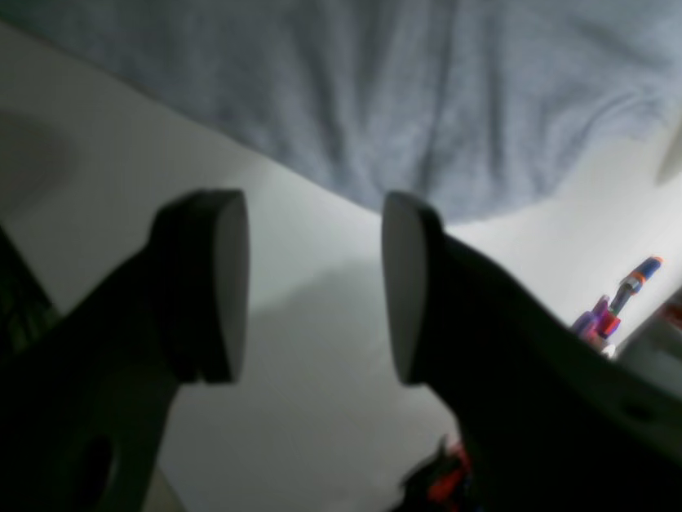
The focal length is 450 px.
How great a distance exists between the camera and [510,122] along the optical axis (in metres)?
0.26

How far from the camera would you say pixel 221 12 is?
5.30 inches

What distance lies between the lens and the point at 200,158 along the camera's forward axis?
15.7 centimetres

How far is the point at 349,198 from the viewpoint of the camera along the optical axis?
21.4 centimetres

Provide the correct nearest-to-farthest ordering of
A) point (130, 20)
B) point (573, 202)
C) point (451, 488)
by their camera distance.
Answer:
point (130, 20), point (573, 202), point (451, 488)

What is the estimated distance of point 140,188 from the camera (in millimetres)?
149

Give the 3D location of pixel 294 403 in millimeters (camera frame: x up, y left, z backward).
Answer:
(-96, 31, -290)

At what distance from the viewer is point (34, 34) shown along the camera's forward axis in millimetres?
111

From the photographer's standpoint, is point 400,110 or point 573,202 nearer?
point 400,110

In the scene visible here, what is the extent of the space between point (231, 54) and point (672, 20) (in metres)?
0.34

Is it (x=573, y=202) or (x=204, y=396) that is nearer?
(x=204, y=396)

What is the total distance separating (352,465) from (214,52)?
0.39 m

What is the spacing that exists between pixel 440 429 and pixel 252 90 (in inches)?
19.50

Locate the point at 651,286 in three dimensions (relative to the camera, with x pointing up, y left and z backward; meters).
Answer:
(-0.059, -0.603, -0.906)

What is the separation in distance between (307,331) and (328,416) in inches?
4.25

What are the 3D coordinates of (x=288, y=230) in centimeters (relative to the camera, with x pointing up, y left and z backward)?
(1.1, 2.4, -20.2)

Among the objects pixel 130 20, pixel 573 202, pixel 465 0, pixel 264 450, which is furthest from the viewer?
pixel 573 202

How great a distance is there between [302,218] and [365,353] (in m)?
0.14

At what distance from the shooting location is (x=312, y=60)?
0.16 meters

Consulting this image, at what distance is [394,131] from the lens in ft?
0.67

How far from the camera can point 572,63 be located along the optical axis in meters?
0.27

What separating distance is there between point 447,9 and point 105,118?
14.2 cm

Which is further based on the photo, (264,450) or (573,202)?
(573,202)
